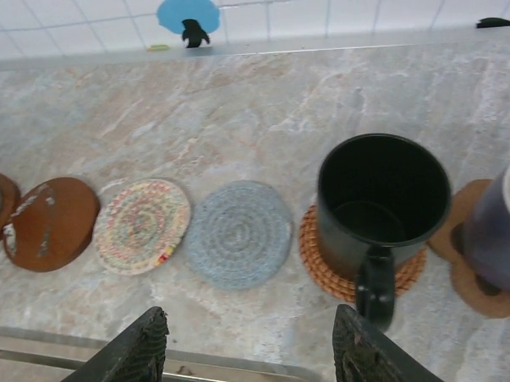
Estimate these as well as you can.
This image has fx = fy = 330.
<question>If the round brown wooden coaster at (x=48, y=230) were pushed a little toward the right edge of the frame, would it get farther from the centre?</question>
<answer>no</answer>
<question>If the next step is backing off from the black mug at (x=385, y=196), which way, left or right in the camera image, should the gripper head?</question>
<answer>left</answer>
<question>To pass between the black mug at (x=385, y=196) and the lavender mug at (x=486, y=230) without going around either, which side of the black mug at (x=385, y=196) should the fingers skim past, left or right?</question>
<answer>right</answer>
